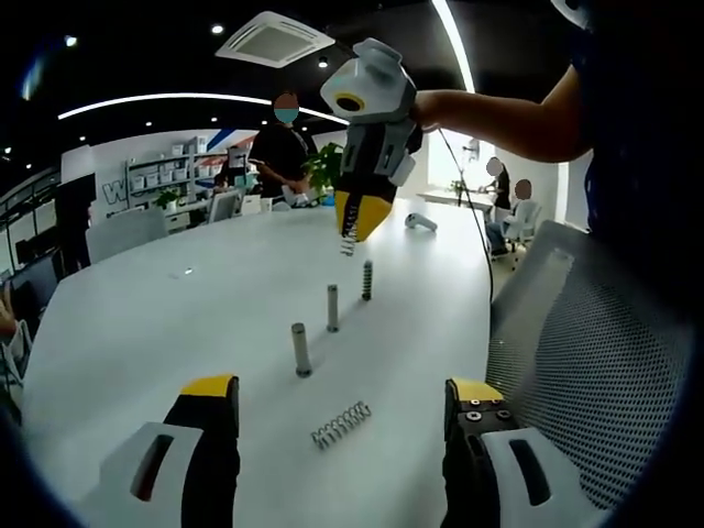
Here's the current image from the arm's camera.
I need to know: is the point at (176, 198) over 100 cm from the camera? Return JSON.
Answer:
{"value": true}
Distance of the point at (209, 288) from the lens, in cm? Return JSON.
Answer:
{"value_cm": 38.5}
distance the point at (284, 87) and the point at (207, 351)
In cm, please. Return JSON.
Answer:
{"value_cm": 509.6}
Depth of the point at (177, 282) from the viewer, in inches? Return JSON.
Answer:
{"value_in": 16.0}
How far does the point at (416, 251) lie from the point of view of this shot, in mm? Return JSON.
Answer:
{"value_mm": 586}
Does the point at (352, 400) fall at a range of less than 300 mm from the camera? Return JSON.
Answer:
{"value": true}
